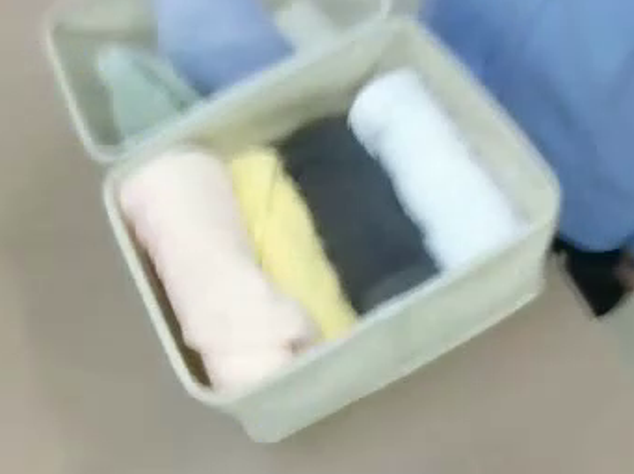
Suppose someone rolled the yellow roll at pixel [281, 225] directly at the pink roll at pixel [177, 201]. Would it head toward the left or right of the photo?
left

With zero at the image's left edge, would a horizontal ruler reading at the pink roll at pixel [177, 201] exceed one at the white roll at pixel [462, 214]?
no

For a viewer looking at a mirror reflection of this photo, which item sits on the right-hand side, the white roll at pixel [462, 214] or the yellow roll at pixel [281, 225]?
the yellow roll

